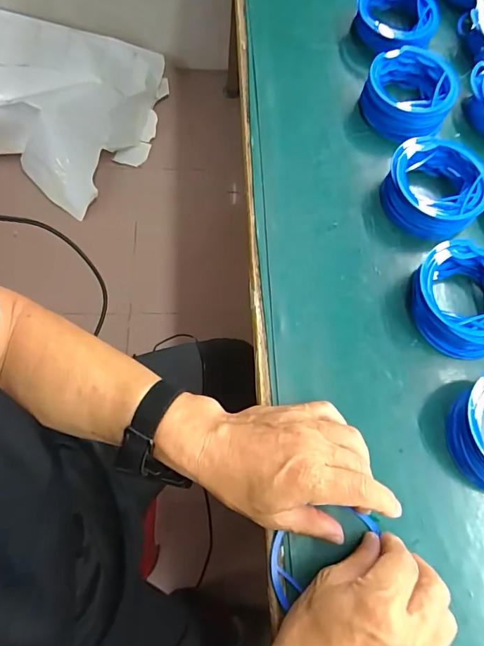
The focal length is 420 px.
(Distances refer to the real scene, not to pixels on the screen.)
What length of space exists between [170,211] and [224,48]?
54.3cm

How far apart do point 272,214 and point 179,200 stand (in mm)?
1040

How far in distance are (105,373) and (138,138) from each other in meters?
1.17

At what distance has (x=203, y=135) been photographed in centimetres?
142.3

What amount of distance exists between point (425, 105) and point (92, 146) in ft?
3.39

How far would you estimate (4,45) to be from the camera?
1.24 meters

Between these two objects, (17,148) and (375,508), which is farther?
(17,148)

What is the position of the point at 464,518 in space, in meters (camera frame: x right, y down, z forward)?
(0.186, 0.162, 0.358)

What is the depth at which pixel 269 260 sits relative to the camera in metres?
0.42

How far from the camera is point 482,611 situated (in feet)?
1.11

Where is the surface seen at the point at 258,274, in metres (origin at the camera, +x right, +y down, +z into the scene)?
(0.016, -0.049, 0.411)

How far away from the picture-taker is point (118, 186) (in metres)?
1.37

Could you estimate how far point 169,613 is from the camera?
59.9 centimetres

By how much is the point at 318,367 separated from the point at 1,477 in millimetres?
262

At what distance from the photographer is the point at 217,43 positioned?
1.29 metres

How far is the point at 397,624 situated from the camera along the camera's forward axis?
0.851 ft

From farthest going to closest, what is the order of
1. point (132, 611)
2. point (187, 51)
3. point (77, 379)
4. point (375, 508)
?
point (187, 51)
point (132, 611)
point (77, 379)
point (375, 508)

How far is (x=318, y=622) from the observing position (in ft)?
0.89

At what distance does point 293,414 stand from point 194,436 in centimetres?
8.1

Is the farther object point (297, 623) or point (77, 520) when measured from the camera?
point (77, 520)

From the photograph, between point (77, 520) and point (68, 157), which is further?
point (68, 157)

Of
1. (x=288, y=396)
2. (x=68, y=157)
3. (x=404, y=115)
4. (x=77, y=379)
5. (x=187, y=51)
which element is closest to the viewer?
(x=77, y=379)

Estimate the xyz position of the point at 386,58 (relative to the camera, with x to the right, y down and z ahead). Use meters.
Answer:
(0.167, -0.307, 0.476)
